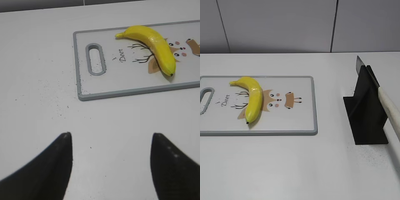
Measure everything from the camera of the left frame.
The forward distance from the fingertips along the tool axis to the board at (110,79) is 0.32 metres.
